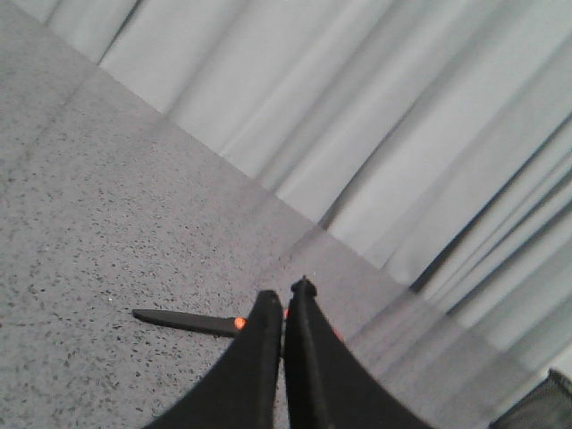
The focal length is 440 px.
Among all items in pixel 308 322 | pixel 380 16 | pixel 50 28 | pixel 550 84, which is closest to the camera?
pixel 308 322

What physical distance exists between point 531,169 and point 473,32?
0.882ft

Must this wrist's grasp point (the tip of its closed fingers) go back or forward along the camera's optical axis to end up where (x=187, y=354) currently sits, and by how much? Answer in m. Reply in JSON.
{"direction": "forward", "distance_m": 0.145}

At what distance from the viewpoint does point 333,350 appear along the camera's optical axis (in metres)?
0.084

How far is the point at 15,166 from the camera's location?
0.956ft

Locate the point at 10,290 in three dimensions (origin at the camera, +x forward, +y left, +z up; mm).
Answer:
(212, 132, -45)

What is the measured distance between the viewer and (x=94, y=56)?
0.559m

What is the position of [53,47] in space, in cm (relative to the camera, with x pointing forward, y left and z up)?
(51.4, 26.9, 17.2)

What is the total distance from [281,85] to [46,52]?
0.279m

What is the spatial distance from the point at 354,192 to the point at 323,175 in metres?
0.076

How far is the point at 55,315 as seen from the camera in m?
0.219

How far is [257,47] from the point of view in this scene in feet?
1.989

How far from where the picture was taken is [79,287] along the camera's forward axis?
0.806ft

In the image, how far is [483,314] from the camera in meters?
0.878

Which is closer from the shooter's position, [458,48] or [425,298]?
[458,48]

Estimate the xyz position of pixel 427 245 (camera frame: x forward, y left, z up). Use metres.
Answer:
(0.815, -0.260, -0.090)

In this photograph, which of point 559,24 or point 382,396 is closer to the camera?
point 382,396

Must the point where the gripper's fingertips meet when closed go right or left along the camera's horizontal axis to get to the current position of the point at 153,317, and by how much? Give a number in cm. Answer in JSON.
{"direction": "left", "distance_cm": 7.8}

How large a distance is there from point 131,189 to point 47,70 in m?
0.182

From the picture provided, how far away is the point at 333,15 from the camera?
1.889 feet

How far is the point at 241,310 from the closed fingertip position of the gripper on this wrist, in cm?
23.4

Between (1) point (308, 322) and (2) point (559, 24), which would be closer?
(1) point (308, 322)

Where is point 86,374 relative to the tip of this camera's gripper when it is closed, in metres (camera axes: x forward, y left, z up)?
(0.088, 0.092, -0.049)

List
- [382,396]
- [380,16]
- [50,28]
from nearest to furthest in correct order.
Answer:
1. [382,396]
2. [50,28]
3. [380,16]

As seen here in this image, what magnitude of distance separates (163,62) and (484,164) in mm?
549

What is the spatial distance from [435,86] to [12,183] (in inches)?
23.37

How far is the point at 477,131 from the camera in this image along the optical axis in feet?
2.225
